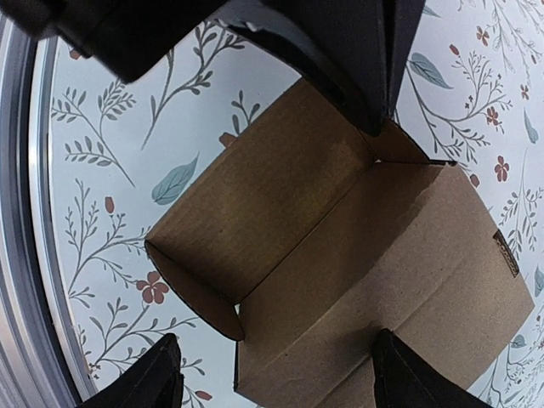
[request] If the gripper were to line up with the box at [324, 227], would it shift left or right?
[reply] I'm going with right.
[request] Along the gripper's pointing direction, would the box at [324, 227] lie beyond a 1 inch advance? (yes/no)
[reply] yes
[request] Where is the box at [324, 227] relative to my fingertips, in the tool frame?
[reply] It's 0.022 m right, 0.022 m up and 0.051 m forward in the gripper's frame.
